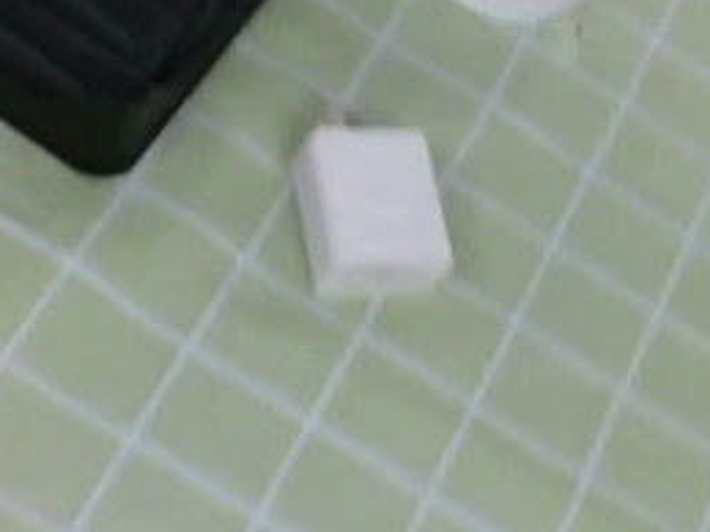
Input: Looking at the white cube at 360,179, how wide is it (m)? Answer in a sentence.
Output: The estimated width of the white cube at 360,179 is 0.047 m.
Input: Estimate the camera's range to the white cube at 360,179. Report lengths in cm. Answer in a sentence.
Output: Measured from the camera, the white cube at 360,179 is 55.6 cm away.
